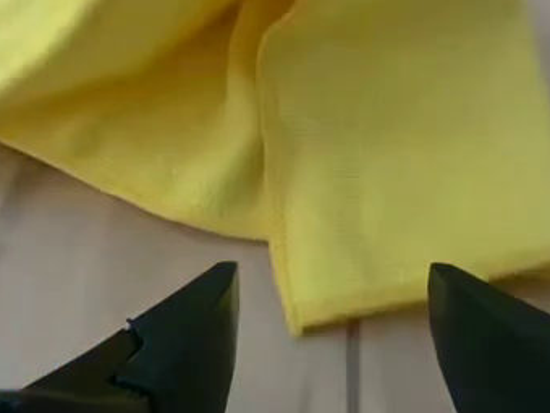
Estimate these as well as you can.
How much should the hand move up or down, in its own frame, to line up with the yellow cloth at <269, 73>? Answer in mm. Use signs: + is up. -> 32
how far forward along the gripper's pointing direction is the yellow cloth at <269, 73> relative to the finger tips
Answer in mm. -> 90
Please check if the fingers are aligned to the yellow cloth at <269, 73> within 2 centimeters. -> Nope.
